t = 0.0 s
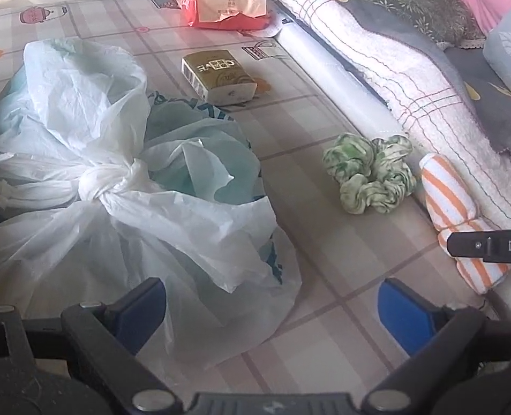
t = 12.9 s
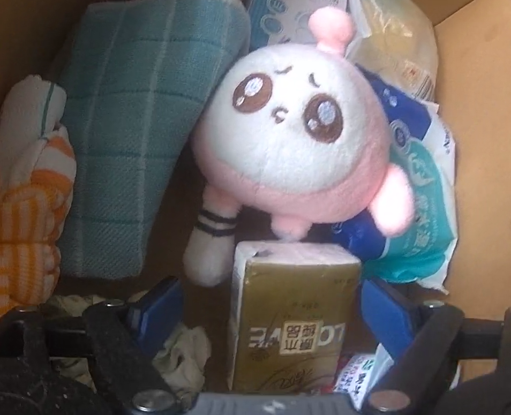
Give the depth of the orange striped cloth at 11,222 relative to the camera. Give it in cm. 13.4 cm.
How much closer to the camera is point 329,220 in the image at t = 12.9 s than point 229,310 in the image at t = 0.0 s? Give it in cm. 3.5 cm.
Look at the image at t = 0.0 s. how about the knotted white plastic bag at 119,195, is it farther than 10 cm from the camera Yes.
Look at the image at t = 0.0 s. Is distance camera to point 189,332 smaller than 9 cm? No.
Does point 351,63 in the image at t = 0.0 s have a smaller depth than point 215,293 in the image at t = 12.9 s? No.
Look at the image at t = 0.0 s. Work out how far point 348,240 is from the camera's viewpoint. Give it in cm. 30.5 cm.
